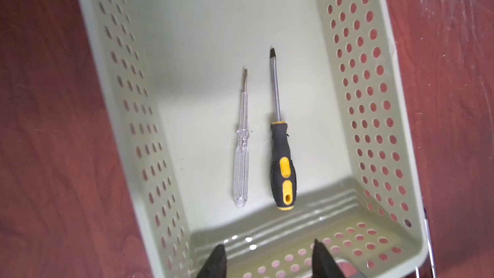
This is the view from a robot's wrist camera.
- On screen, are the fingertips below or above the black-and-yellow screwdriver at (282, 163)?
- below
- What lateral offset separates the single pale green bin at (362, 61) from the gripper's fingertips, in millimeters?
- right by 86 mm
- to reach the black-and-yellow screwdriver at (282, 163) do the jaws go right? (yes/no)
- yes
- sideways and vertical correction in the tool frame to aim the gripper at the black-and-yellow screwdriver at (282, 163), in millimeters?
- right by 10 mm and down by 44 mm
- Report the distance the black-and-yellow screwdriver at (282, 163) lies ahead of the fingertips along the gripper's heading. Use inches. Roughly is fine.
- approx. 5 in
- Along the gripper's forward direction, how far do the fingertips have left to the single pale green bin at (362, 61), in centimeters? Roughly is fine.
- approx. 15 cm
